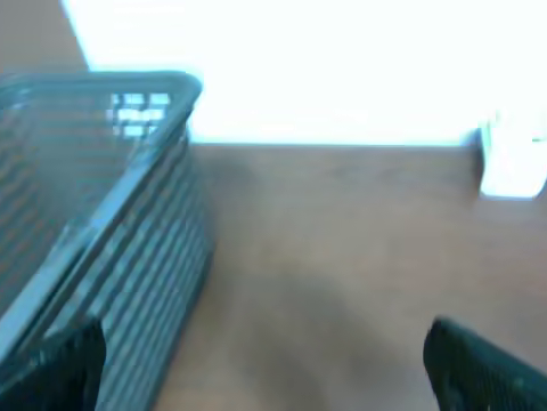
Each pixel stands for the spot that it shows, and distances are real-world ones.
est. distance pixel x=400, y=257 to pixel x=293, y=352: 0.202 meters
distance camera to pixel x=193, y=210: 0.423 meters
pixel x=394, y=179 range from camera: 0.642 meters
camera range to pixel x=105, y=184: 0.530 meters
direct distance pixel x=424, y=377–pixel x=105, y=184: 0.480 meters
distance from camera to pixel x=400, y=257: 0.524 meters
depth reading for pixel x=424, y=377: 0.406 meters
